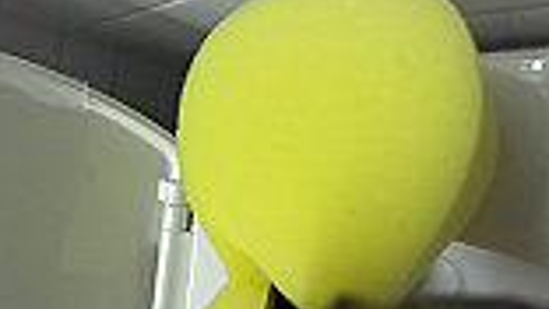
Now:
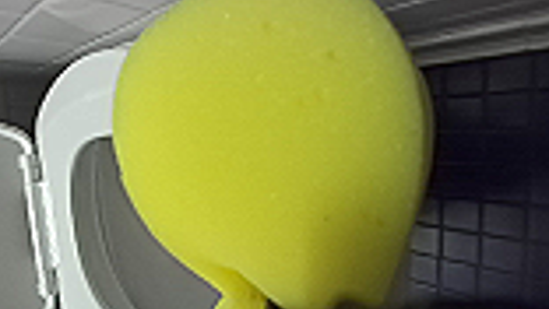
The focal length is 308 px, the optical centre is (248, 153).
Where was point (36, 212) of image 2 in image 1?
[171, 279]
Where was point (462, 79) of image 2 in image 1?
out of view
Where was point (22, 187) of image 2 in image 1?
[156, 230]
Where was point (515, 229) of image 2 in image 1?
out of view
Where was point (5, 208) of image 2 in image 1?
[125, 262]
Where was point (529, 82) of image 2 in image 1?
out of view
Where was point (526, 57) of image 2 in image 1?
out of view
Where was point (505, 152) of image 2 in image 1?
out of view
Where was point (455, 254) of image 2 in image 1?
out of view
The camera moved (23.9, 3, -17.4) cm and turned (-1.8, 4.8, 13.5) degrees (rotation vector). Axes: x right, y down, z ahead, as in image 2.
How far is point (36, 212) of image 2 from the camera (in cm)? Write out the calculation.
In image 1: (171, 279)
Lens distortion: small
Corrected for the turn = (171, 279) rotated by (1.8, -4.8, -13.5) degrees = (175, 288)
Shift in x = 175 - 36 = 139 px
Pixels from centre = 175 - 248 = -73 px
Depth = (focal length * move right - pixels from centre * move ahead) / shift = (308 * 23.9 - (-73) * (-17.4)) / 139 = (7361.2 - 1270.2) / 139 = 6091 / 139 = 43.8 cm
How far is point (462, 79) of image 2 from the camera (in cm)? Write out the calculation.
In image 1: out of view, so can't triangulate
Depth by eye: about 46.4 cm
